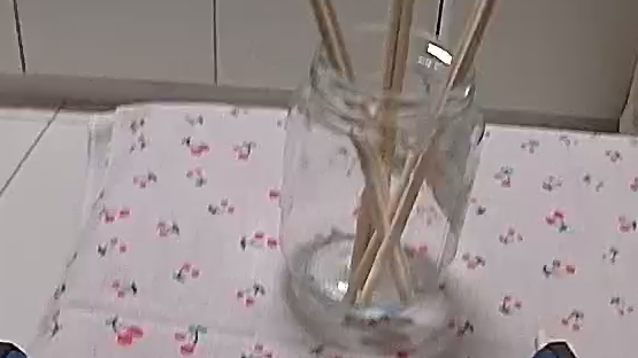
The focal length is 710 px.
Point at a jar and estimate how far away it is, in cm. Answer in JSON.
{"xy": [353, 133], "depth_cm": 27.9}
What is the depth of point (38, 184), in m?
1.128
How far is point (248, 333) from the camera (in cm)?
31.3
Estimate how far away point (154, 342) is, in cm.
30.4
